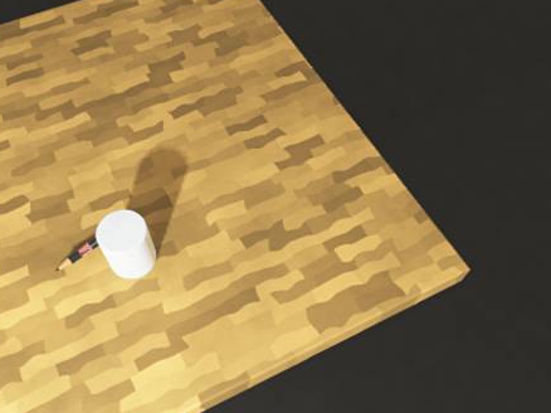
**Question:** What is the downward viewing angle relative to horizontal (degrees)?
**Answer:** around 57°

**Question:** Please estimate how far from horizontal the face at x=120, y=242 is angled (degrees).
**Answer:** around 0°

